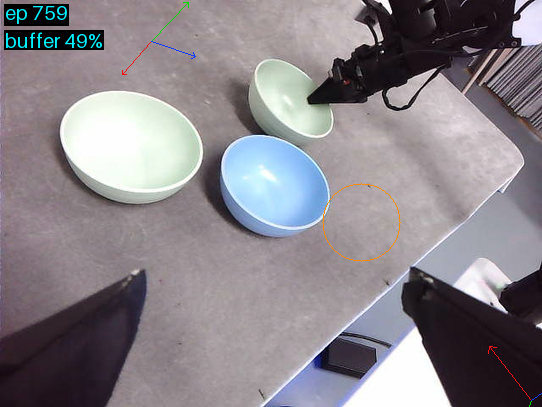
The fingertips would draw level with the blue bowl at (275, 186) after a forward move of 36.1 centimetres.
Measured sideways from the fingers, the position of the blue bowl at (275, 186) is 0.2 centimetres left.
